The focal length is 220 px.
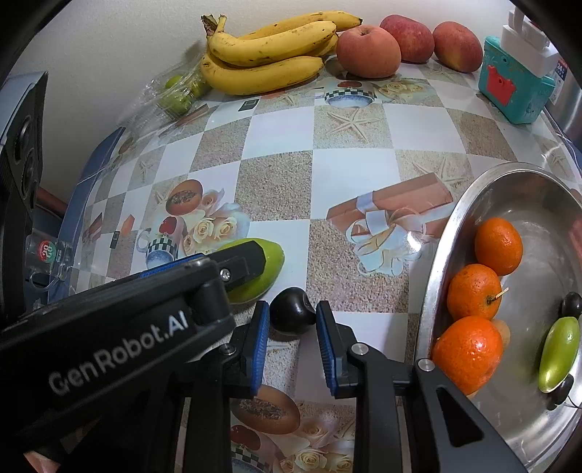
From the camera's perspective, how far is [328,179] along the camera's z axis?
0.522 feet

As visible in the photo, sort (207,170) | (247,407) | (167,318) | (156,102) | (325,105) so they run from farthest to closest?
(156,102) > (207,170) > (325,105) > (247,407) > (167,318)

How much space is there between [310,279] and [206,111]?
10.36 inches

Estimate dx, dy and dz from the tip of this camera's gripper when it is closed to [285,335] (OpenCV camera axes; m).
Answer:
(-0.004, 0.019, 0.009)

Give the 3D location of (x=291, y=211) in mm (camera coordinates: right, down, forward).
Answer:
(2, -28, 162)

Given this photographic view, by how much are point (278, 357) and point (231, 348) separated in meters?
0.07

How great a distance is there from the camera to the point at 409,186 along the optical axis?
0.14m

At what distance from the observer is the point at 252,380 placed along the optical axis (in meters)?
0.07

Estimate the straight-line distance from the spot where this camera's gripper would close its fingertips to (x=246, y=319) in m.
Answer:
0.04

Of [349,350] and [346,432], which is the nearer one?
[349,350]

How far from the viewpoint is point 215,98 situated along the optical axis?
0.852ft

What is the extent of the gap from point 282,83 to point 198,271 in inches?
9.79

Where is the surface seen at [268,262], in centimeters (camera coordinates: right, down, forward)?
(-1.2, 0.7, 12.8)

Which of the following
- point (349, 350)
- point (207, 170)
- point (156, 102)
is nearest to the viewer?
point (349, 350)

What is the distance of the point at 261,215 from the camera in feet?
0.56

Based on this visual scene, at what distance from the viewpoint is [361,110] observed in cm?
17.0

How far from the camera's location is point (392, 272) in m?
0.13

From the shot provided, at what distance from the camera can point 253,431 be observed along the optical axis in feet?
0.40

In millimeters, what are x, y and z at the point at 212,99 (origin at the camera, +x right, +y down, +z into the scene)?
(-113, -220, 259)

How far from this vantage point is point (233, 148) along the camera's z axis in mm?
200

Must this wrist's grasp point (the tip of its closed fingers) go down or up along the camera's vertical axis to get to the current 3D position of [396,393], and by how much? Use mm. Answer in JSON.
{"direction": "down", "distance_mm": 18}

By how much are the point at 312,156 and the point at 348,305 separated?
11.7cm

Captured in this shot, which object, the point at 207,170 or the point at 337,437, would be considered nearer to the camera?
the point at 337,437

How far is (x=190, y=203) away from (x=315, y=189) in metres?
0.12

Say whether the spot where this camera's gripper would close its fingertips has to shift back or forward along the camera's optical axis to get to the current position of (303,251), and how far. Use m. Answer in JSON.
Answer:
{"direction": "forward", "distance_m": 0.022}

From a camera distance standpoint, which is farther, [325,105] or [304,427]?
[325,105]

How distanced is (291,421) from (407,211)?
16.4 centimetres
